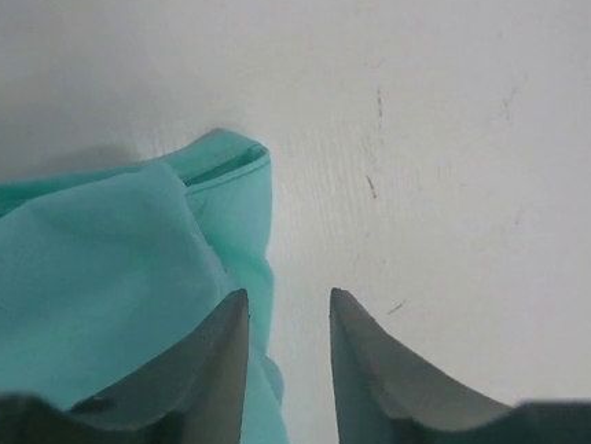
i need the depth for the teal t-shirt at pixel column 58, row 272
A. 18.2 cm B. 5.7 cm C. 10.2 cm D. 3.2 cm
A
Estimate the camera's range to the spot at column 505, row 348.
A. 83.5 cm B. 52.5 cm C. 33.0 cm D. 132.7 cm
C
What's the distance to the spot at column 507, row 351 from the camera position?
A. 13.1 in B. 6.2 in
A
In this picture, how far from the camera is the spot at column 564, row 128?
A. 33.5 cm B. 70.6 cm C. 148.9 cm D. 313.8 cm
A
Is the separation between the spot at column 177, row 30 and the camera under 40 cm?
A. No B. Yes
B
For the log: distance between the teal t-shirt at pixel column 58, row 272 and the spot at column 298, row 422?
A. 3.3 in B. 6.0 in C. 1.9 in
B
